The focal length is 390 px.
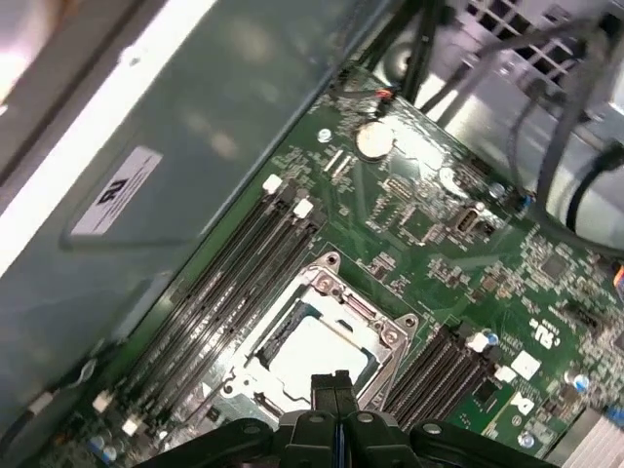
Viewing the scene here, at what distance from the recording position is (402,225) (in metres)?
0.22

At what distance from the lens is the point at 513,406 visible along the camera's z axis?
0.704ft

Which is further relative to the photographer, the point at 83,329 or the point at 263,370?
the point at 263,370

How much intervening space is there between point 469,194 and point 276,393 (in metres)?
0.15

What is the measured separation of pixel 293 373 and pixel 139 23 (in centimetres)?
18.2

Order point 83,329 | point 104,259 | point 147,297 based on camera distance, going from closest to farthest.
1. point 104,259
2. point 83,329
3. point 147,297

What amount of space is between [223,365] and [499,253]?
0.548 ft

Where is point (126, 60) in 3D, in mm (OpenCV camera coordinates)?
(-32, -31, 68)

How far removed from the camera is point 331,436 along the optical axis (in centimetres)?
9.8

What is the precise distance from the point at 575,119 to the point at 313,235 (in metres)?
0.13

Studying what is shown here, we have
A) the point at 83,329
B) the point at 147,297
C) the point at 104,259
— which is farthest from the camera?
the point at 147,297

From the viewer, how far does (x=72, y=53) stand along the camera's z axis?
6.7 centimetres

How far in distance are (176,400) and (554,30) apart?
0.912 feet

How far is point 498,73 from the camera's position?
228mm

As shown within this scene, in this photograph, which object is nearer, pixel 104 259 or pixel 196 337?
pixel 104 259

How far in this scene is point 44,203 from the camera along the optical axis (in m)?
0.07

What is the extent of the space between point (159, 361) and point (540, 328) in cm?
21.5

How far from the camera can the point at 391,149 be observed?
21.6 centimetres

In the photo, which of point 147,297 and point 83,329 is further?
point 147,297

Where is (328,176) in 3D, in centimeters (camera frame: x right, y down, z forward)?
(1.0, -3.4, 21.7)

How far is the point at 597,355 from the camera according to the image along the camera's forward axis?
8.45 inches

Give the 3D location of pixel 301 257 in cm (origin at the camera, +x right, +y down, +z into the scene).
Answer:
(-0.5, 1.1, 21.7)

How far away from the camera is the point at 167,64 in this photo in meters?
0.07
